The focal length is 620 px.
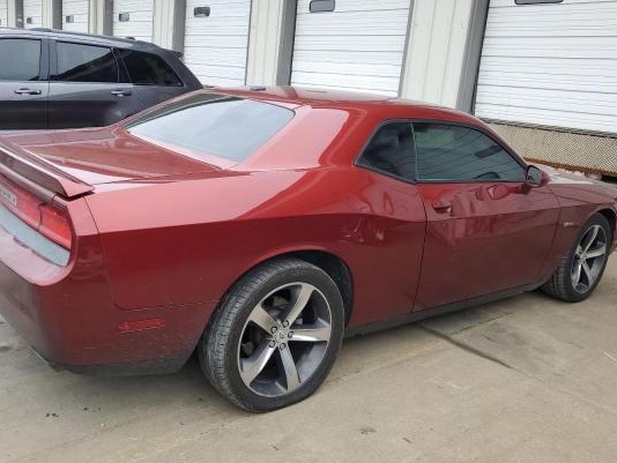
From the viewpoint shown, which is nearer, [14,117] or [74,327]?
[74,327]

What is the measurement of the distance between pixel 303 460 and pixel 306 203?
1.06m

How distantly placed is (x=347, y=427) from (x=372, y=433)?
0.11 meters

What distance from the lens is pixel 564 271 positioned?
4501mm

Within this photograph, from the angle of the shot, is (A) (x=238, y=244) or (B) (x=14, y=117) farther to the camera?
(B) (x=14, y=117)

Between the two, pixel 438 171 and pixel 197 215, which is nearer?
pixel 197 215

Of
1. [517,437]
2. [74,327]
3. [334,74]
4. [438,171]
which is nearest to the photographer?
[74,327]

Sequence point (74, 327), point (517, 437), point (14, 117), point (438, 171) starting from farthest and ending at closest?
point (14, 117), point (438, 171), point (517, 437), point (74, 327)

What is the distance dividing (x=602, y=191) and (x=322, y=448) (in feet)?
10.2

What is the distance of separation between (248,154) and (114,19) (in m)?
13.1

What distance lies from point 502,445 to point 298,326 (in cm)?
103

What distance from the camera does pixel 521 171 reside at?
395 cm

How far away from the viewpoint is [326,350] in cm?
293

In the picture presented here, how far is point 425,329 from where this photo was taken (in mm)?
3933

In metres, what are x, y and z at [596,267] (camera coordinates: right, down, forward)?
(2.20, 0.27, 4.81)

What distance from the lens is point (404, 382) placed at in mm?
3221

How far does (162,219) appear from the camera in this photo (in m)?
2.32

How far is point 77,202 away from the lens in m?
2.20

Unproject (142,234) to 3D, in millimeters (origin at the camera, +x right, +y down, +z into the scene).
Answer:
(-605, 13, 2259)

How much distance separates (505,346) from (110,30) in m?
13.2

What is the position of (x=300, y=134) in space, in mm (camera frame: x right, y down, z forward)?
(-36, -464, 2970)

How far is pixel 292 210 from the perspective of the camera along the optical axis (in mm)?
2673

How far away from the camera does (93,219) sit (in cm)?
217
